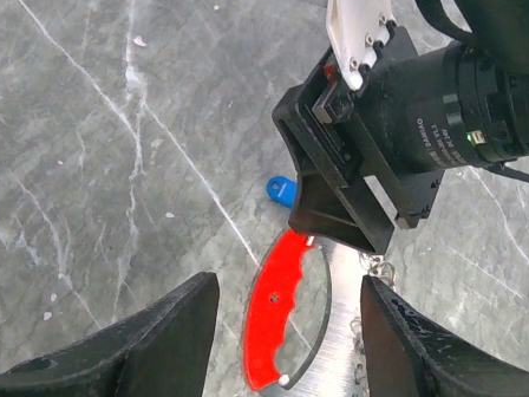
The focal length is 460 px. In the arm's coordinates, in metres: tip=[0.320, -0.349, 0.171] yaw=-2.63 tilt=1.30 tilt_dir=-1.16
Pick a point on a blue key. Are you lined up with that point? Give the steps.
Blue key: at (280, 188)
Going straight down, the gripper lands at: (219, 356)
Offset right in the image: about 0.034 m
Offset up in the image: about 0.122 m
Image right, in the arm's axes = (cos(yaw), sin(yaw)) = (cos(-2.63), sin(-2.63)) = (-0.872, -0.490)
Image up, in the arm's axes = (-sin(yaw), cos(yaw)) = (0.490, -0.872)
Move = offset right * image right + offset up * image up = 0.034 * (-0.872, -0.490) + 0.122 * (0.490, -0.872) = (0.030, -0.123) m
New position = tip + move = (0.320, -0.349) + (0.030, -0.123) = (0.350, -0.472) m
Distance to move = sqrt(0.030^2 + (-0.123)^2) = 0.127 m
Lined up (within 0.02 m)? 0.127 >= 0.02, so no
